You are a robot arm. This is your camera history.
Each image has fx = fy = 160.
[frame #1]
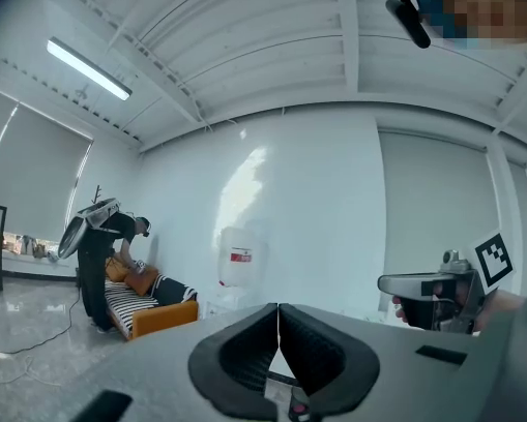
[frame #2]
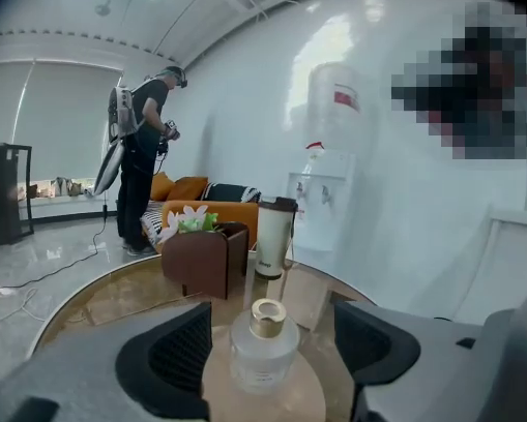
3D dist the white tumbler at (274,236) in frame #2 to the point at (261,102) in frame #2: 1.32 meters
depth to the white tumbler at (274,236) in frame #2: 0.32 meters
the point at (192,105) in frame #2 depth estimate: 2.00 meters
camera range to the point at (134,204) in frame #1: 2.52 meters
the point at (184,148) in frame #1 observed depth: 2.26 meters
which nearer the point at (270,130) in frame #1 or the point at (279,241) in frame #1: The point at (279,241) in frame #1
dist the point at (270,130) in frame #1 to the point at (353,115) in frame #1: 0.89 meters
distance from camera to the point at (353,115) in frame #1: 1.34 meters
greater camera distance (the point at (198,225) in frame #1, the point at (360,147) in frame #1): The point at (198,225) in frame #1
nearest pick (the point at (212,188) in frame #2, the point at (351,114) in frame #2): The point at (351,114) in frame #2
